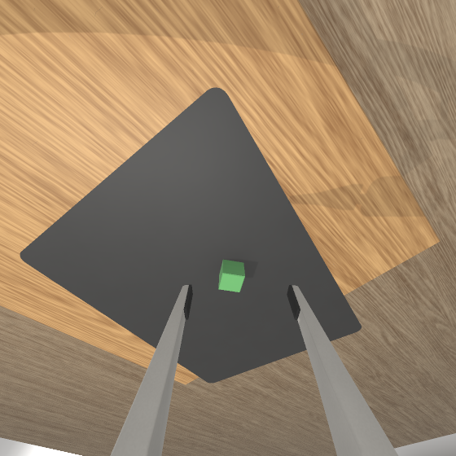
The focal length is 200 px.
- how far do I still have to push forward to be even with the block
- Around 12 cm
- What's the hand-relative offset to pixel (14,6)?
- Left: 20 cm, up: 19 cm, forward: 16 cm
- If you want to line up with pixel (142,35), is it a left or a right move?
- Left
- Does the end effector need a leftward or rightward shift to align with pixel (302,60)?
- Right
- In the wrist cam view, is pixel (142,35) up or down from where the gripper points, and by how much?
- Up: 17 cm
- How far above or below the gripper's pointing line does pixel (302,60) sit in the in-hand camera?
- Up: 15 cm
